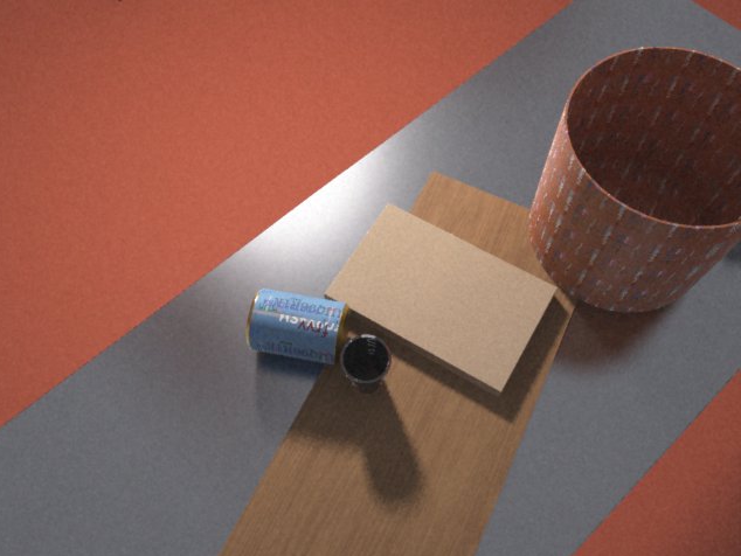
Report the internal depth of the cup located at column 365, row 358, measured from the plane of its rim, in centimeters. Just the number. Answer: 6.8
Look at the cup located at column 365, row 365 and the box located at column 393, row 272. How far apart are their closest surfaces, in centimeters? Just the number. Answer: 3.8
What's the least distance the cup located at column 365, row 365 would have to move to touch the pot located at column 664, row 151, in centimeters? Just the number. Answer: 24.1
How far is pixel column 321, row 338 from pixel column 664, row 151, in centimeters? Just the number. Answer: 51.9
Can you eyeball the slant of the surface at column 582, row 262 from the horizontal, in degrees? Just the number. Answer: 89
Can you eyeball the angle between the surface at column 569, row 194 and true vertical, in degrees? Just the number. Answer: 1
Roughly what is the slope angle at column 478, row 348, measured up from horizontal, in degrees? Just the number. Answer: 0
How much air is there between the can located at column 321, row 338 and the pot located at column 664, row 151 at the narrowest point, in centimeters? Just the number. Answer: 25.6
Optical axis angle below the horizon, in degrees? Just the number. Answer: 63
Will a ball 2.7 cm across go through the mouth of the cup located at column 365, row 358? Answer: Yes
